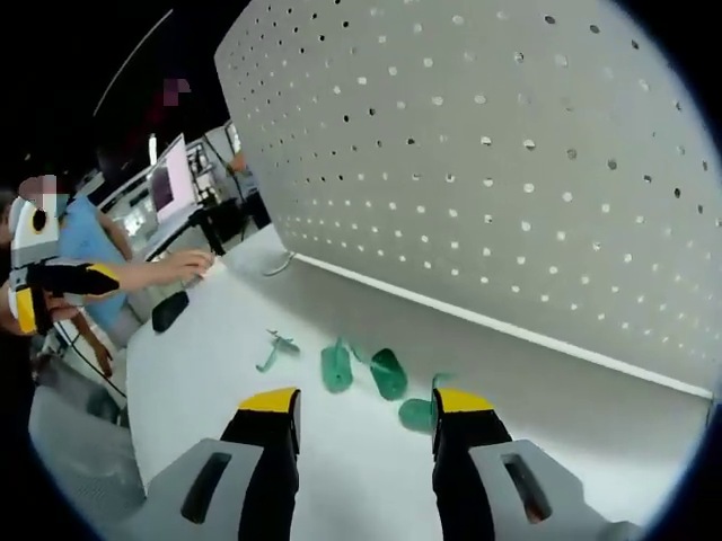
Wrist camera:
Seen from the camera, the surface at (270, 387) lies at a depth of 194 millimetres.
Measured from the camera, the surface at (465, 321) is 202 millimetres away.
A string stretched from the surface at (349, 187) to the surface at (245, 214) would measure 4153 millimetres.
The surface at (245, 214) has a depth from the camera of 3658 millimetres.
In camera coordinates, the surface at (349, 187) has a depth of 202 millimetres.
